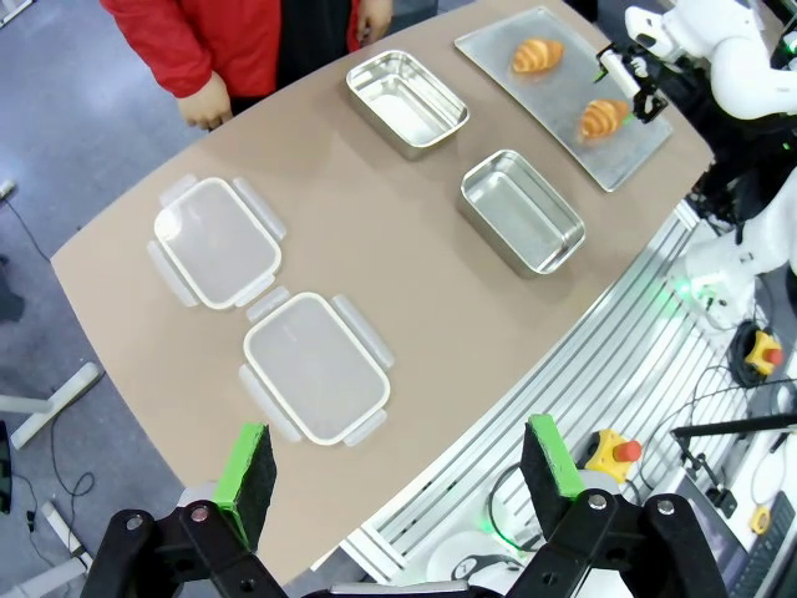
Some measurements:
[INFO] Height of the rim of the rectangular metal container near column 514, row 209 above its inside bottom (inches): 2.0 inches
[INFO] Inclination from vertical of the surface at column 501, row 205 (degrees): 89°
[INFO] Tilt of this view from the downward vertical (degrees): 17°
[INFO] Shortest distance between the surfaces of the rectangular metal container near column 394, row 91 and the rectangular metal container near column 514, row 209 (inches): 2.5 inches
